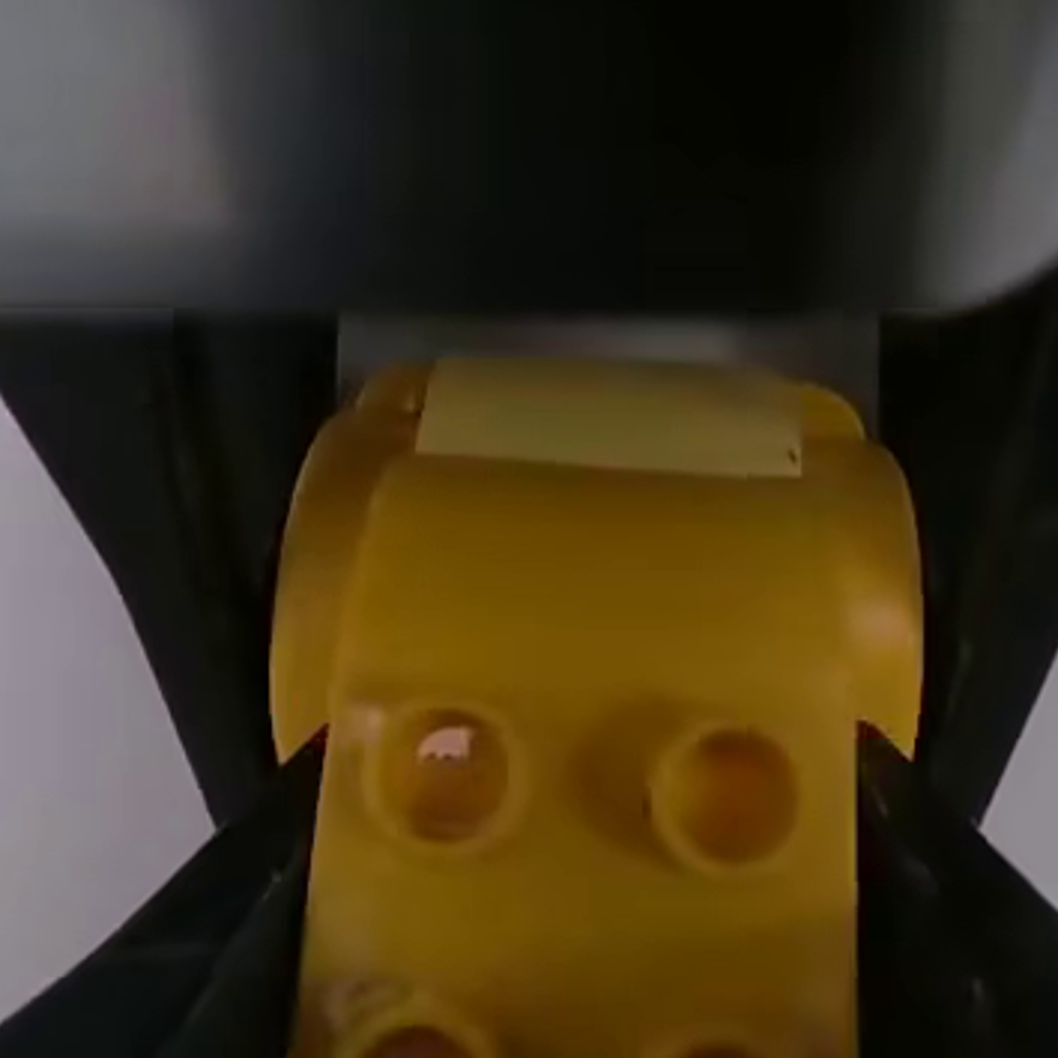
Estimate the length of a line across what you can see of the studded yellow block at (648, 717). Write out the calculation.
Real size ~ 5.1 cm
Edges: (276, 717), (913, 717)
Apparent size = 913 - 276 = 637 px
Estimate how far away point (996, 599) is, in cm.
9.2
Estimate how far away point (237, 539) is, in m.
0.098
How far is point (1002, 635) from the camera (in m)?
0.094
